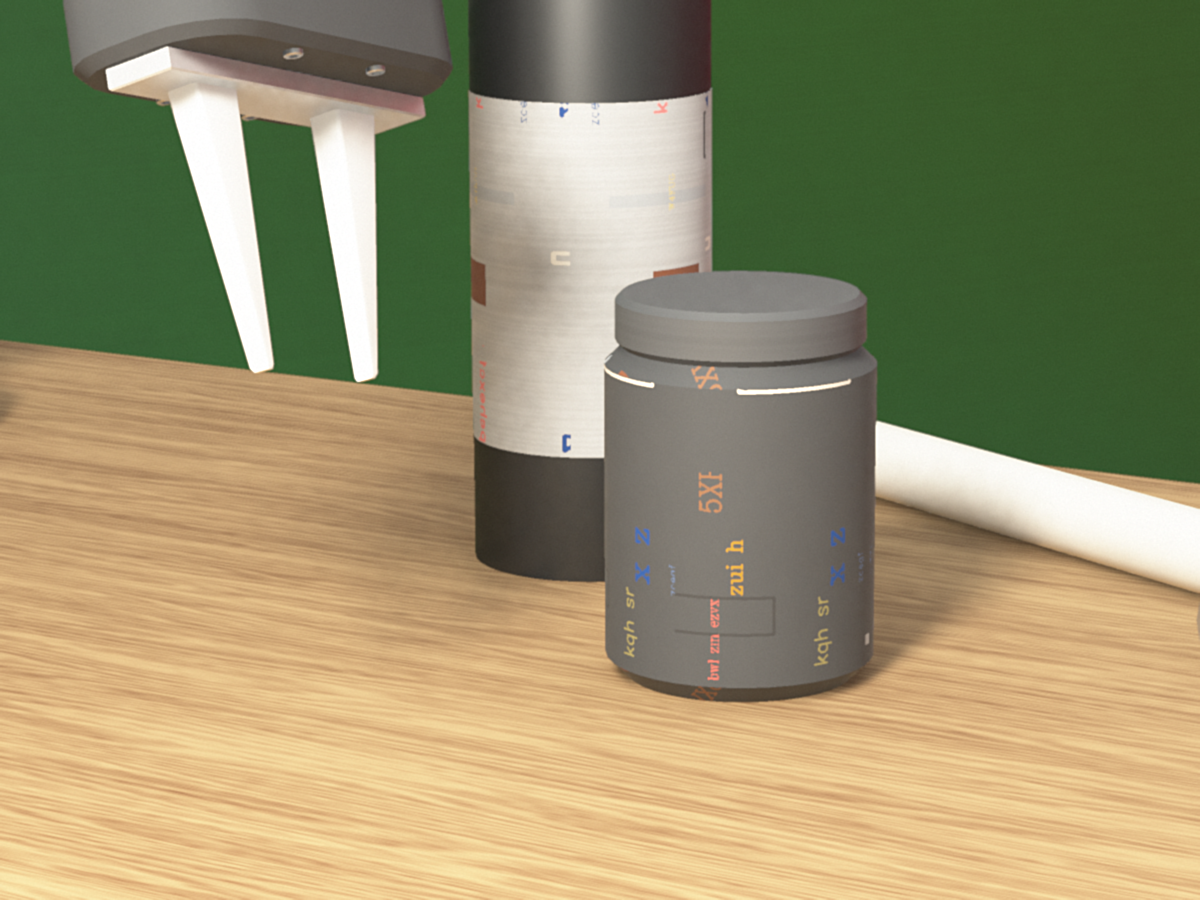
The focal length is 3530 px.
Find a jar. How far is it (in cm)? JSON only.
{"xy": [740, 485], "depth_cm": 95.7}
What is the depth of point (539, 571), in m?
1.107
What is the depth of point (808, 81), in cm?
378.6
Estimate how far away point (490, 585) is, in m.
1.100
